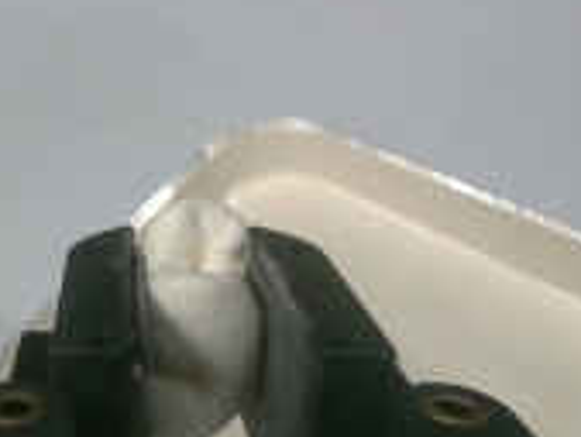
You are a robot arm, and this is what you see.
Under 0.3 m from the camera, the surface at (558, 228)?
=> Yes
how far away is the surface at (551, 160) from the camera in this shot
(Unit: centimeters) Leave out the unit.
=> 26.3
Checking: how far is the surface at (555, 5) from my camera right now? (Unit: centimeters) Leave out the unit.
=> 30.8
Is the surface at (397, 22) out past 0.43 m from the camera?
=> No
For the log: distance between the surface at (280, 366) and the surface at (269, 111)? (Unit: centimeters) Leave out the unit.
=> 21.5
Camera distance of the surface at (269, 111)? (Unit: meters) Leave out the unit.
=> 0.293
